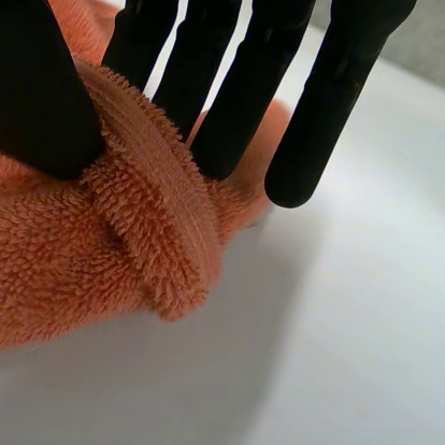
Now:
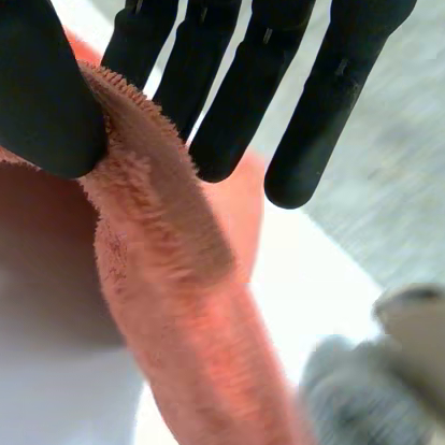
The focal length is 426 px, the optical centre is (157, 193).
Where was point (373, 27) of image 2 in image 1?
on the gripper
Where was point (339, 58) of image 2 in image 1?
on the gripper
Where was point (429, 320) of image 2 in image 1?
out of view
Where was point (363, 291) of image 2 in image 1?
out of view
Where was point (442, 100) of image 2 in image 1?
out of view
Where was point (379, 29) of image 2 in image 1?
on the gripper
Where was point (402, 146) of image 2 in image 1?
out of view
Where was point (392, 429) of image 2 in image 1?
out of view
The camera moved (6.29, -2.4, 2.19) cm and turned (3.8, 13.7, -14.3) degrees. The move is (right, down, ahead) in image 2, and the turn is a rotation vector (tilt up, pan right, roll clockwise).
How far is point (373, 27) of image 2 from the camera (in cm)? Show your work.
Match in image 1: it moves with the camera, so can't triangulate
Depth ≈ 10.4 cm
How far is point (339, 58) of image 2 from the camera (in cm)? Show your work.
Match in image 1: it moves with the camera, so can't triangulate
Depth ≈ 11.3 cm
